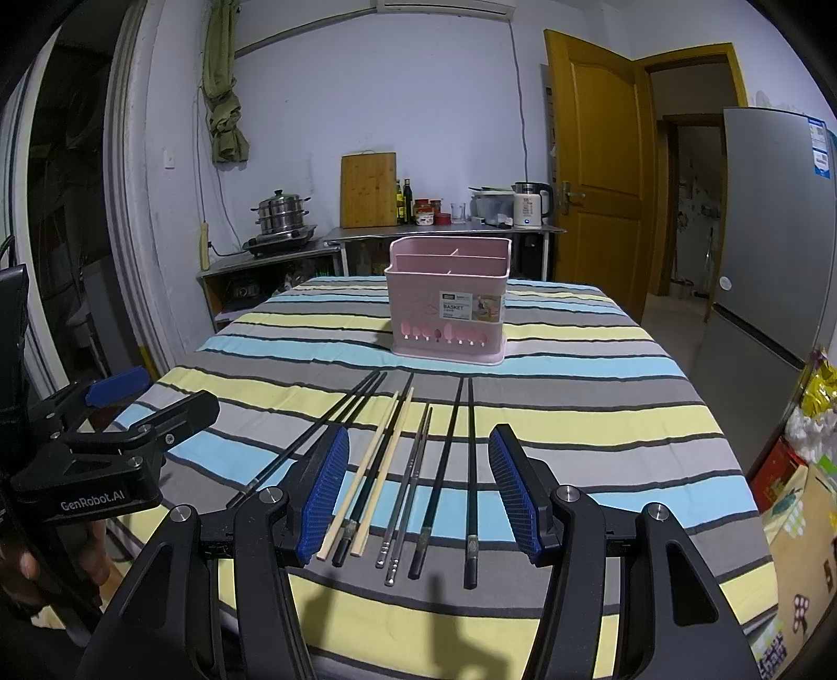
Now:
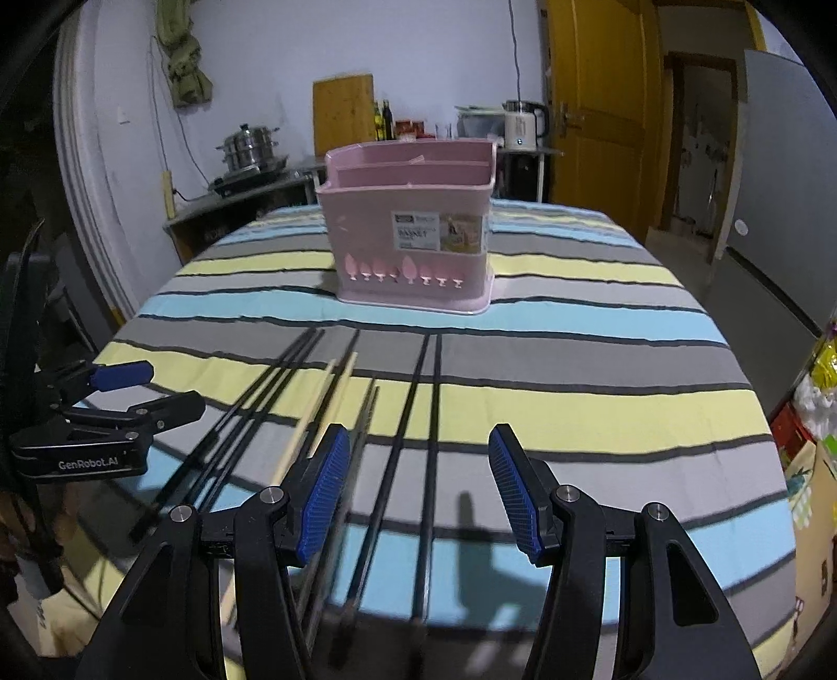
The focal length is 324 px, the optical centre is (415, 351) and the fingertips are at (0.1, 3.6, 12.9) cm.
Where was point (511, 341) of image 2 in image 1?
[521, 381]
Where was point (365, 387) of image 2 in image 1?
[423, 408]
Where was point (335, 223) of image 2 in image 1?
[395, 296]
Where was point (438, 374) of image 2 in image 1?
[471, 401]
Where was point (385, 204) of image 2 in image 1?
[435, 285]
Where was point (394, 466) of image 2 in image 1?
[447, 453]
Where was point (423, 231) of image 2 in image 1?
[461, 306]
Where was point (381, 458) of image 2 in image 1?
[437, 449]
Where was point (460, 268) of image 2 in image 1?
[484, 333]
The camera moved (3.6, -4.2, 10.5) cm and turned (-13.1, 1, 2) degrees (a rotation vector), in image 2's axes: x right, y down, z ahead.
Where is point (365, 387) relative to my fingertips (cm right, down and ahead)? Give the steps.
In image 1: (423, 408)
Lens distortion: small
Without the rotation = (423, 408) rotated by (13.1, -1, -2) degrees = (418, 333)
Disparity in y = 333 - 387 = -54 px
Pixels from centre = 333 - 351 = -18 px
Depth = (focal length * move down - pixels from centre * move ahead) / disparity = (324 * (-4.2) - (-18) * 10.5) / (-54) = (-1360.8 - (-189)) / (-54) = -1171.8 / (-54) = 21.7 cm
Right of the camera = (x - centre x) * depth / focal length = (365 - 415) * 21.7 / 324 = -3.3 cm
Down from the camera = (y - centre y) * depth / focal length = (387 - 351) * 21.7 / 324 = 2.4 cm
From the fingertips = (right, down, depth) - fingertips = (-3.3, 2.4, 21.7) - (0.1, 3.6, 12.9) = (-3.4, -1.2, 8.8) cm
Would closing now pinch that exact spot? no
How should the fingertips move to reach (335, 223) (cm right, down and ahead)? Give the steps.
In image 1: (395, 296)
Lens distortion: too large to triangulate
Estimated depth: about 25.5 cm
Right of the camera: about -6.9 cm
Down from the camera: about -11.0 cm
From the fingertips = (right, down, depth) - fingertips = (-6.9, -11.0, 25.5) - (0.1, 3.6, 12.9) = (-7.0, -14.6, 12.6) cm
Would closing now pinch that exact spot? no
